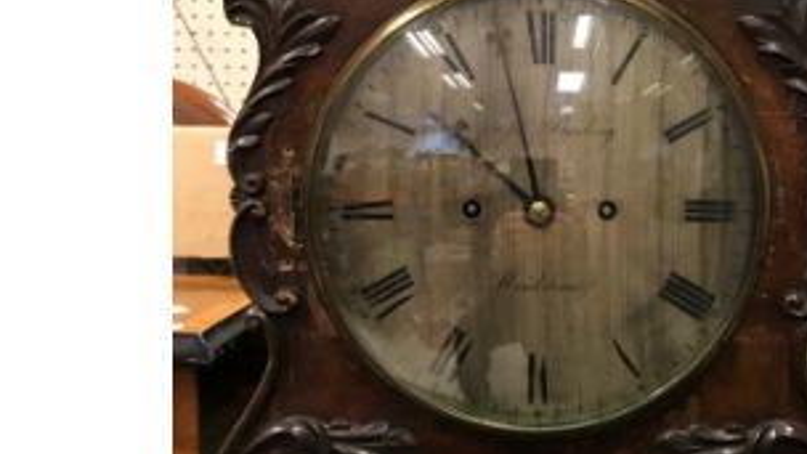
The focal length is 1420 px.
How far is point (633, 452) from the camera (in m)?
0.798
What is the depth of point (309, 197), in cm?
78.2
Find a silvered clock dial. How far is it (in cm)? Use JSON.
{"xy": [537, 200], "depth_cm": 78.0}
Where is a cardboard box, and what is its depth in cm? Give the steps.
Pixel: (200, 192)
Opposite edges: (200, 126), (200, 258)
Size in pixels = 258 - 126 = 132 px
Real size ≈ 9.8 cm
Depth = focal length × real size / size in pixels = 1420 × 9.8 / 132 = 105.4 cm
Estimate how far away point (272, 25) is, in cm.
78.6
